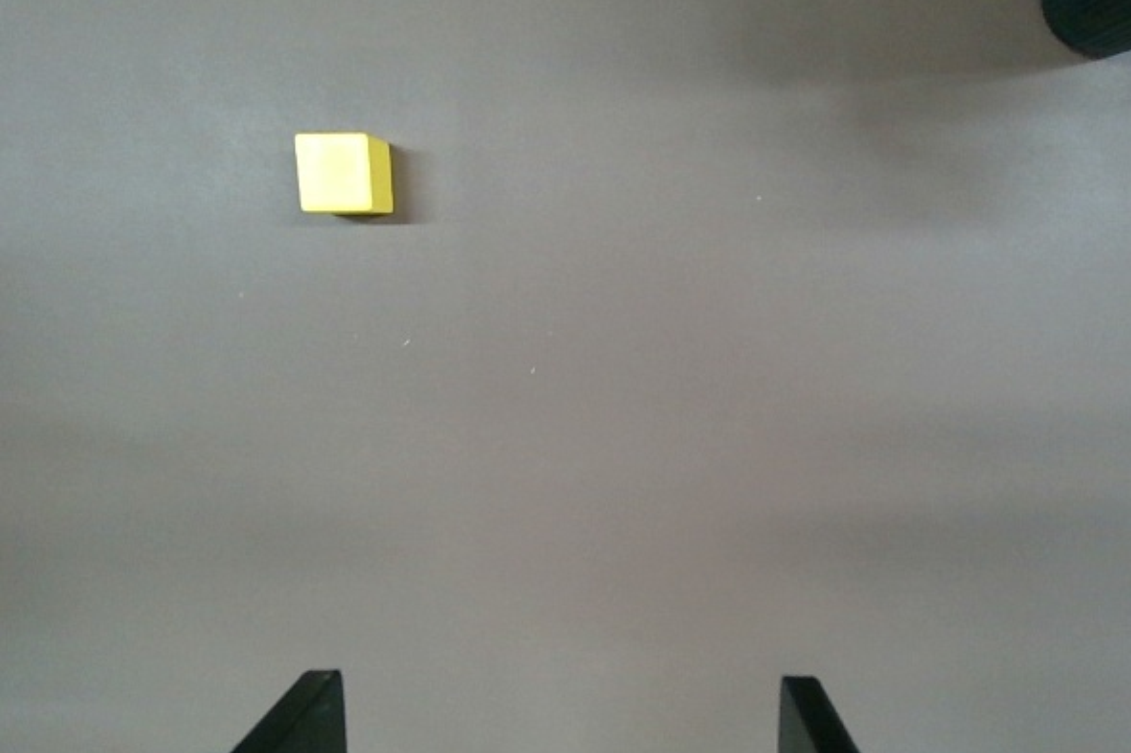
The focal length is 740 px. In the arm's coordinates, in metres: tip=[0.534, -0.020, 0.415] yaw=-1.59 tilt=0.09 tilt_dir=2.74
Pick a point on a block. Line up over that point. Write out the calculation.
Block: at (346, 171)
Where the gripper would land: (617, 392)
Offset right in the image: about -0.176 m
Offset up in the image: about 0.159 m
Image right, in the arm's axes = (cos(yaw), sin(yaw)) = (cos(-1.59), sin(-1.59)) = (-0.019, -1.000)
Image up, in the arm's axes = (-sin(yaw), cos(yaw)) = (1.000, -0.019)
Move = offset right * image right + offset up * image up = -0.176 * (-0.019, -1.000) + 0.159 * (1.000, -0.019) = (0.162, 0.173) m
New position = tip + move = (0.534, -0.020) + (0.162, 0.173) = (0.696, 0.153) m
Length of the move = sqrt(0.162^2 + 0.173^2) = 0.237 m
Lined up before moving (within 0.02 m)? 0.237 >= 0.02, so no
